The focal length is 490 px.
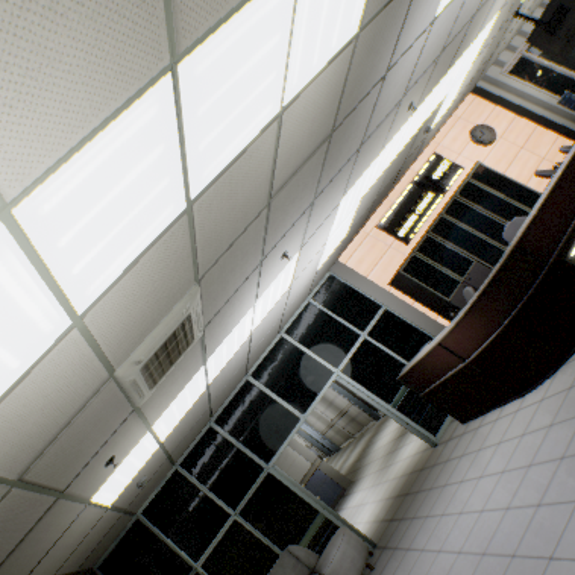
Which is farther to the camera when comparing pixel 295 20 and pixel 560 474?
pixel 560 474

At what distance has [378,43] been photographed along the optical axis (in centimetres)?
451

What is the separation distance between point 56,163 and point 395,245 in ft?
29.9

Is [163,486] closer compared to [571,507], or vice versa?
[571,507]

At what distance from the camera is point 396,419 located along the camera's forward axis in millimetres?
8730

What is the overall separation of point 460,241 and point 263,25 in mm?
8070

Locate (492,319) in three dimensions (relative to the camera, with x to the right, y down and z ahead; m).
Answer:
(2.38, 0.42, 6.27)

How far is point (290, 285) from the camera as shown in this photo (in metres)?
7.51

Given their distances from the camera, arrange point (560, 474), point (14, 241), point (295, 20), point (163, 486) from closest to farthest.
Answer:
point (14, 241) → point (295, 20) → point (560, 474) → point (163, 486)

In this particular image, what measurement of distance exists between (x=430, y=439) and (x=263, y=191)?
6.29m

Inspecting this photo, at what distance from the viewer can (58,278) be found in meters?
2.22

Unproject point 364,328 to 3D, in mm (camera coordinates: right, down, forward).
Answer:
(1389, 817, 9512)

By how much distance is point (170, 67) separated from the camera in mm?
2169

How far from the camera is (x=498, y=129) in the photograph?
483 inches

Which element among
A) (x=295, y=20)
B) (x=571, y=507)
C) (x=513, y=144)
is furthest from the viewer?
(x=513, y=144)

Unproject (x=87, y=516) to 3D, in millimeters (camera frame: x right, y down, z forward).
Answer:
(-2249, 2581, 4993)

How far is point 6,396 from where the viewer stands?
2.36 metres

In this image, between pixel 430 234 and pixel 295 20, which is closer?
pixel 295 20

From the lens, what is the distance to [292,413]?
8.54m

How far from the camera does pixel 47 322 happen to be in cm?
233

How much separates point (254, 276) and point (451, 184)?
7.34 meters

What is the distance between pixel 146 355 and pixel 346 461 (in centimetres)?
1549

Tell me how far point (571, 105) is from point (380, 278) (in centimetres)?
633
